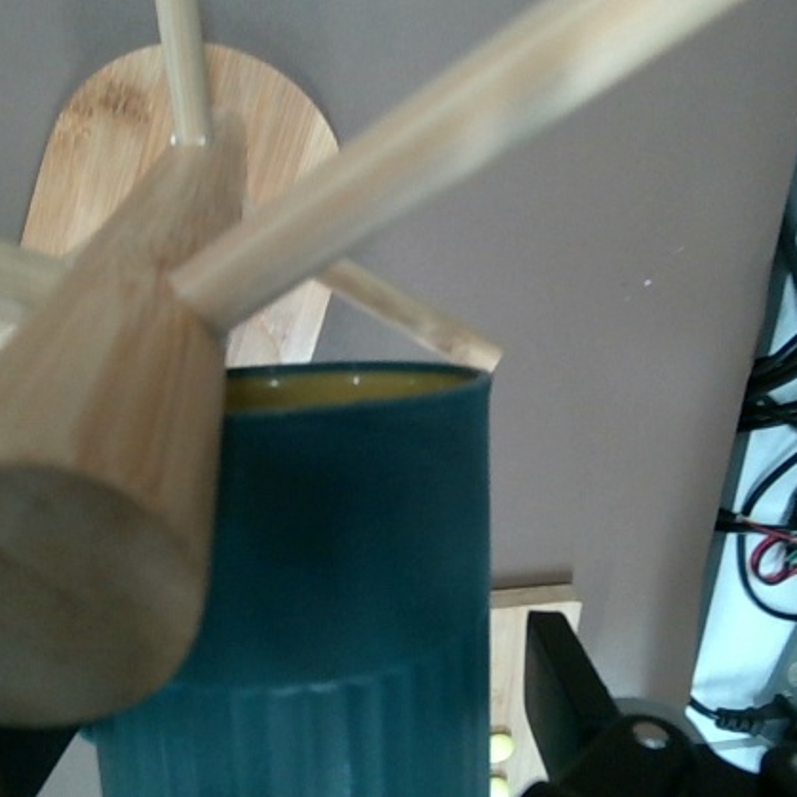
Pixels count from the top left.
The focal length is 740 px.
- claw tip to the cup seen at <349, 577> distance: 80 mm.
